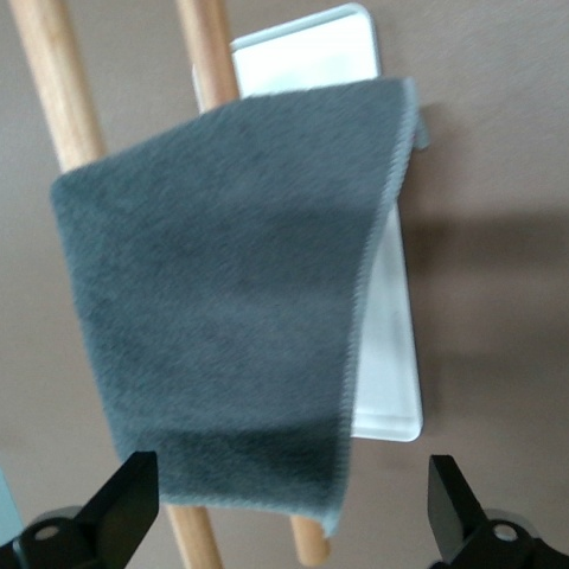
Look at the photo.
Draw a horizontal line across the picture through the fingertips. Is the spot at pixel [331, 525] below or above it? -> below
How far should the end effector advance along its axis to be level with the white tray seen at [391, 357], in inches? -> about 4.3 inches
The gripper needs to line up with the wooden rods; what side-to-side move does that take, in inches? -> left by 2.9 inches
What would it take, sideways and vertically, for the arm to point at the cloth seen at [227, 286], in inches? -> left by 0.9 inches, up by 2.5 inches
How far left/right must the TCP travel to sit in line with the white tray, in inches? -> right by 2.0 inches
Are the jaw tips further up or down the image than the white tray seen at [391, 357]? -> down
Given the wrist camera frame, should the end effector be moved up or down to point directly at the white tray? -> up
